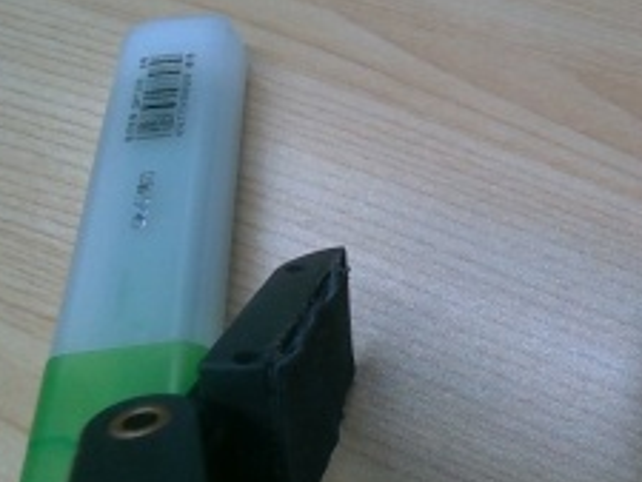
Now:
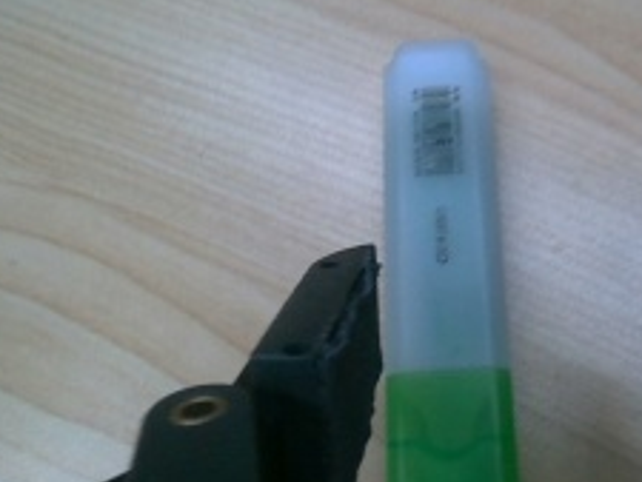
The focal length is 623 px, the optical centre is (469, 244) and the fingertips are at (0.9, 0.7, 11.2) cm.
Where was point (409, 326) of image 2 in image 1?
[84, 300]
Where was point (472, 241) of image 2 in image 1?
[178, 205]
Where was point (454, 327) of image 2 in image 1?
[138, 299]
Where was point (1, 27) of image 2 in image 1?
out of view
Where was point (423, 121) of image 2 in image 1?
[147, 87]
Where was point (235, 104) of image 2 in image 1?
out of view
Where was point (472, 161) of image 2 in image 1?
[195, 124]
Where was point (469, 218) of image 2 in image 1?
[180, 181]
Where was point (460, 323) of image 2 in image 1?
[147, 295]
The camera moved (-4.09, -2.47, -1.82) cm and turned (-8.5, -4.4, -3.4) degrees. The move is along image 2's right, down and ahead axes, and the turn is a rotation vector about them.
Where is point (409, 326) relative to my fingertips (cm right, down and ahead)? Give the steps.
Same point in image 1: (84, 300)
Lens distortion: small
Without the rotation = (84, 300) rotated by (8.5, 4.4, 3.4) degrees = (147, 186)
Parallax in x = 147 - 409 = -262 px
Pixels from centre = 147 - 469 = -322 px
Depth = (focal length * move right - pixels from centre * move ahead) / parallax = (623 * (-4.09) - (-322) * (-1.82)) / (-262) = (-2548.07 - 586.04) / (-262) = -3134.11 / (-262) = 12.0 cm
Right of the camera = (x - centre x) * depth / focal length = (409 - 469) * 12.0 / 623 = -1.2 cm
Down from the camera = (y - centre y) * depth / focal length = (326 - 244) * 12.0 / 623 = 1.6 cm
Offset = (right, down, depth) - fingertips = (-1.2, 1.6, 12.0) - (0.9, 0.7, 11.2) = (-2.1, 0.9, 0.8) cm
Between the fingers? maybe
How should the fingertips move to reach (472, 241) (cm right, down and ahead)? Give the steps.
Same point in image 1: (178, 205)
Lens distortion: small
Without the rotation = (178, 205) rotated by (8.5, 4.4, 3.4) degrees = (234, 98)
Parallax in x = 234 - 472 = -238 px
Pixels from centre = 234 - 469 = -235 px
Depth = (focal length * move right - pixels from centre * move ahead) / parallax = (623 * (-4.09) - (-235) * (-1.82)) / (-238) = (-2548.07 - 427.7) / (-238) = -2975.77 / (-238) = 12.5 cm
Right of the camera = (x - centre x) * depth / focal length = (472 - 469) * 12.5 / 623 = 0.1 cm
Down from the camera = (y - centre y) * depth / focal length = (241 - 244) * 12.5 / 623 = -0.1 cm
Offset = (right, down, depth) - fingertips = (0.1, -0.1, 12.5) - (0.9, 0.7, 11.2) = (-0.8, -0.8, 1.3) cm
Between the fingers? maybe
